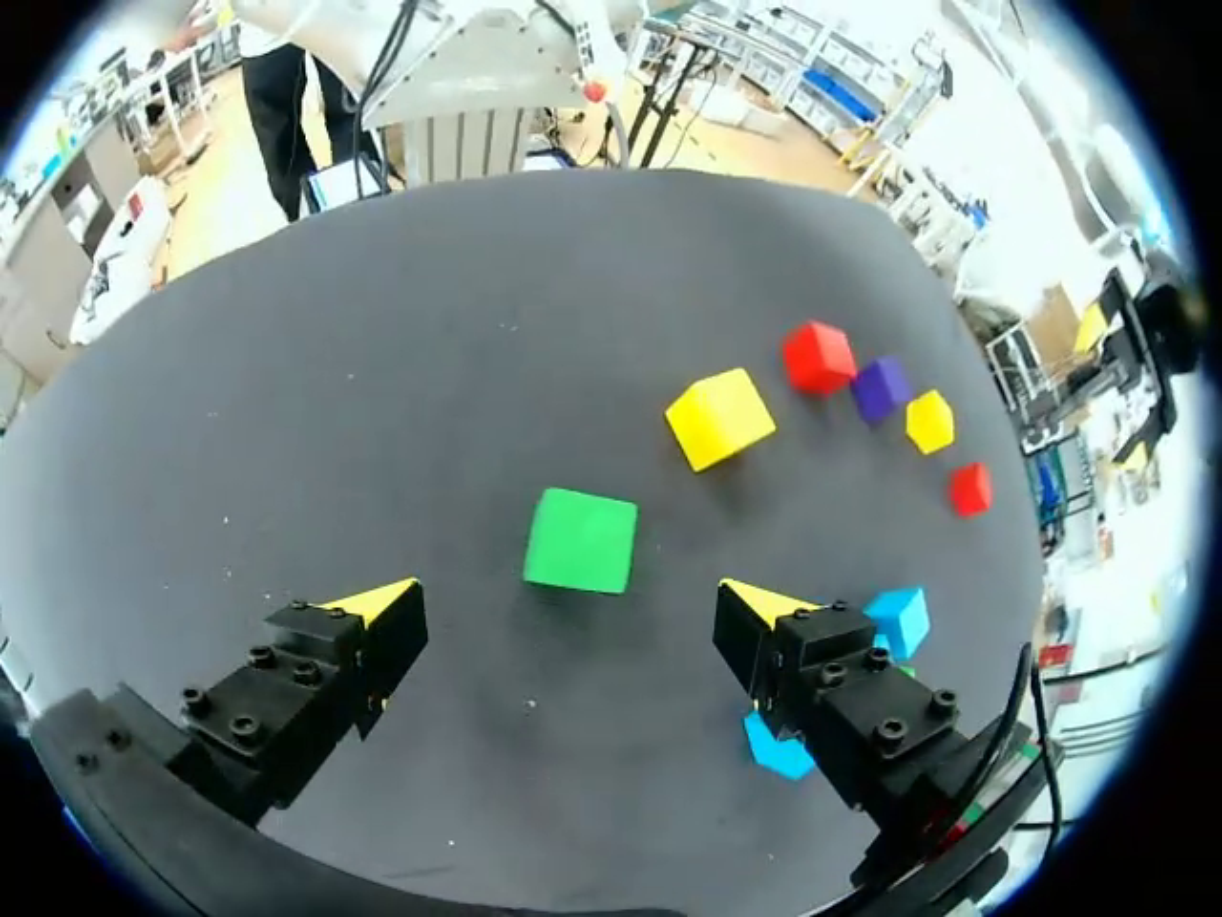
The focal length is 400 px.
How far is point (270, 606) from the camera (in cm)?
11.2
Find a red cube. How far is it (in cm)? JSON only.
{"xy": [816, 352], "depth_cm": 18.7}
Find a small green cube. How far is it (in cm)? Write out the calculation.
Pixel: (579, 549)
Edge pixels: (529, 533), (631, 548)
Size in the image = √((631 − 529)² + (548 − 533)²) = 103 px
Actual size ≈ 3.2 cm
Depth = focal length × actual size / size in the image = 400 × 3.2 / 103 = 12.4 cm
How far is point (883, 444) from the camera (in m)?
0.22
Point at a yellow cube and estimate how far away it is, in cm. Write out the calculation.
Pixel: (718, 415)
Edge pixels: (701, 381), (736, 451)
Size in the image = √((736 − 701)² + (451 − 381)²) = 78 px
Actual size ≈ 3.1 cm
Depth = focal length × actual size / size in the image = 400 × 3.1 / 78 = 15.9 cm
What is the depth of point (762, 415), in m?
0.16
